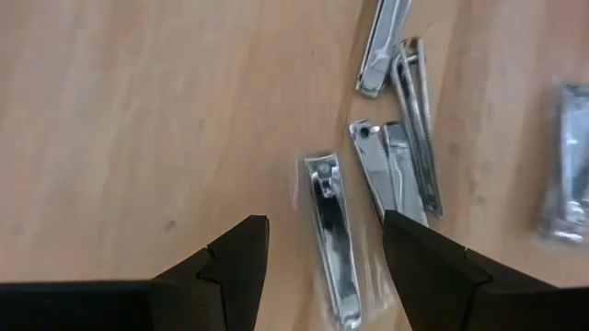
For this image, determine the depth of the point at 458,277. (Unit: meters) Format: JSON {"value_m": 0.063}
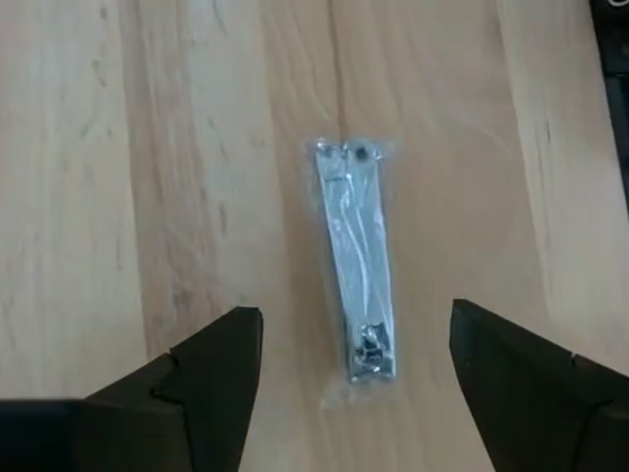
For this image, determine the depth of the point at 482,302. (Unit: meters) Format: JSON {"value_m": 0.150}
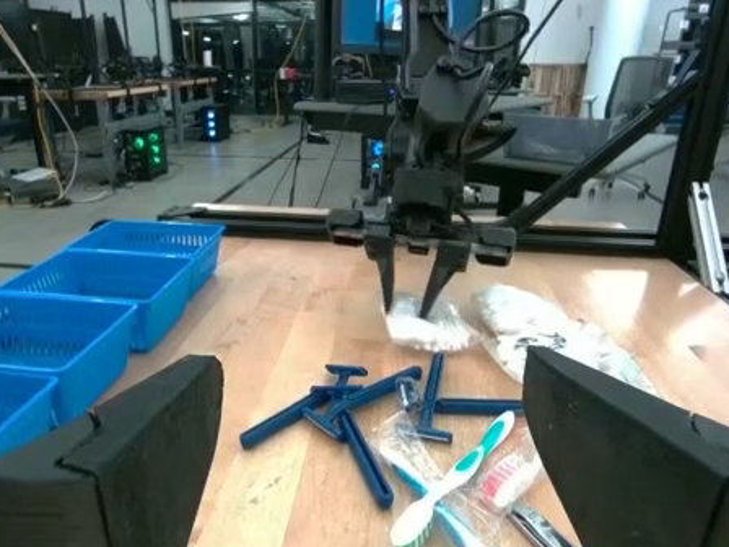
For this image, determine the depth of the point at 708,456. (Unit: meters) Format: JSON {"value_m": 0.066}
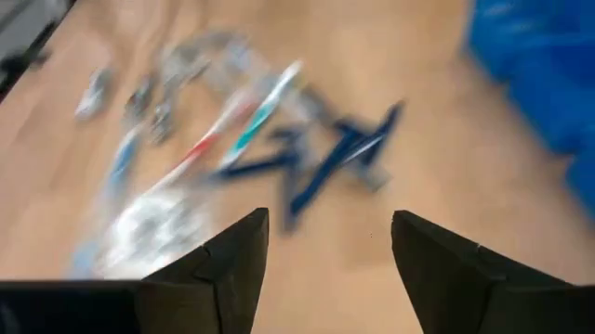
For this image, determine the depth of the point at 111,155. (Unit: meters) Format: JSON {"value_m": 0.310}
